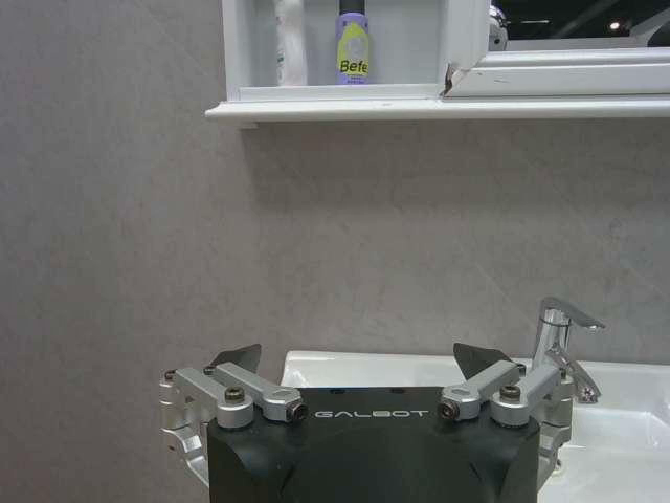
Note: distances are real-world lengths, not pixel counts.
The direct distance between the spot at pixel (452, 271) and the spot at pixel (172, 43) works out to 559 mm.
The range from the camera to the spot at pixel (172, 43) is 623 mm.
As far as I can tell, the spot at pixel (260, 169) is 645 mm from the camera.
Measured from the camera, the spot at pixel (560, 63) is 469 mm away.
